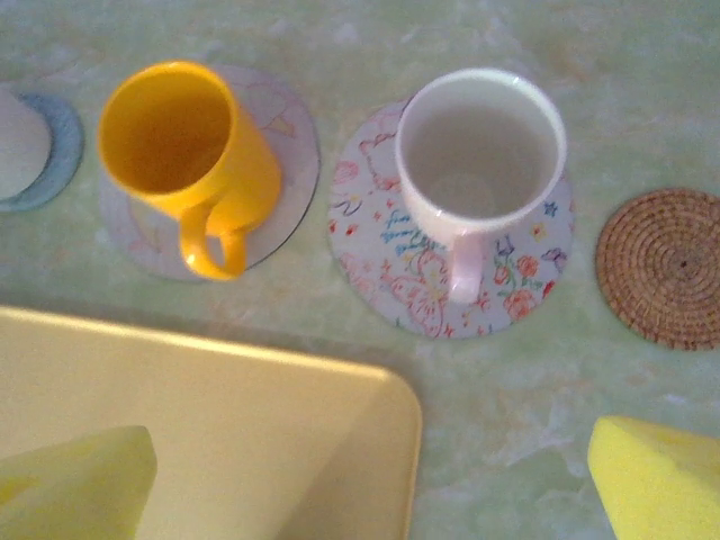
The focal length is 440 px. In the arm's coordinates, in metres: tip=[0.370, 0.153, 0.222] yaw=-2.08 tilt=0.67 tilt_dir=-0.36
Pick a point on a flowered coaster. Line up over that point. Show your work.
Flowered coaster: at (394, 264)
Where the gripper would land: (408, 393)
Gap right in the picture: about -0.006 m
Gap up in the picture: about 0.087 m
Picture right, in the arm's axes = (cos(yaw), sin(yaw)) = (cos(-2.08), sin(-2.08)) = (-0.487, -0.873)
Picture up, in the arm's axes = (-sin(yaw), cos(yaw)) = (0.873, -0.487)
Move = gap right * picture right + gap up * picture up = -0.006 * (-0.487, -0.873) + 0.087 * (0.873, -0.487) = (0.079, -0.037) m
New position = tip + move = (0.370, 0.153) + (0.079, -0.037) = (0.449, 0.116) m
Length of the move = sqrt(0.079^2 + (-0.037)^2) = 0.087 m
Already lined up (within 0.02 m)? 0.087 >= 0.02, so no
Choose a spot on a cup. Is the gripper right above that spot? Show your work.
Cup: at (480, 143)
Where the gripper would land: (408, 393)
Gap right in the picture: about 0.054 m
Gap up in the picture: about 0.150 m
Picture right, in the arm's axes = (cos(yaw), sin(yaw)) = (cos(-2.08), sin(-2.08)) = (-0.487, -0.873)
Picture up, in the arm's axes = (-sin(yaw), cos(yaw)) = (0.873, -0.487)
Move = gap right * picture right + gap up * picture up = 0.054 * (-0.487, -0.873) + 0.150 * (0.873, -0.487) = (0.105, -0.120) m
New position = tip + move = (0.370, 0.153) + (0.105, -0.120) = (0.475, 0.033) m
Length of the move = sqrt(0.105^2 + (-0.120)^2) = 0.159 m
Lined up (within 0.02 m)? 0.159 >= 0.02, so no
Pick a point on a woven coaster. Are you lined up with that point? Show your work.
Woven coaster: at (658, 246)
Where the gripper would land: (408, 393)
Gap right in the picture: about 0.171 m
Gap up in the picture: about 0.090 m
Picture right, in the arm's axes = (cos(yaw), sin(yaw)) = (cos(-2.08), sin(-2.08)) = (-0.487, -0.873)
Picture up, in the arm's axes = (-sin(yaw), cos(yaw)) = (0.873, -0.487)
Move = gap right * picture right + gap up * picture up = 0.171 * (-0.487, -0.873) + 0.090 * (0.873, -0.487) = (-0.005, -0.193) m
New position = tip + move = (0.370, 0.153) + (-0.005, -0.193) = (0.365, -0.040) m
Length of the move = sqrt((-0.005)^2 + (-0.193)^2) = 0.193 m
Lined up (within 0.02 m)? 0.193 >= 0.02, so no
